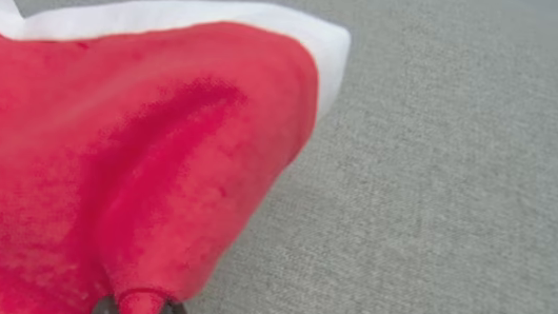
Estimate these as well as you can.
how far away is the surface at (27, 69) from the camera in this shot
Use cm.
=> 16.7 centimeters
Depth estimate for the surface at (404, 121), please. Use cm.
=> 22.8 centimeters
Range to the surface at (367, 42), in cm?
=> 26.4 centimeters
Not the pixel distance, the real one: how far is the surface at (19, 83) from the surface at (426, 246), in cm?
=> 14.3 centimeters
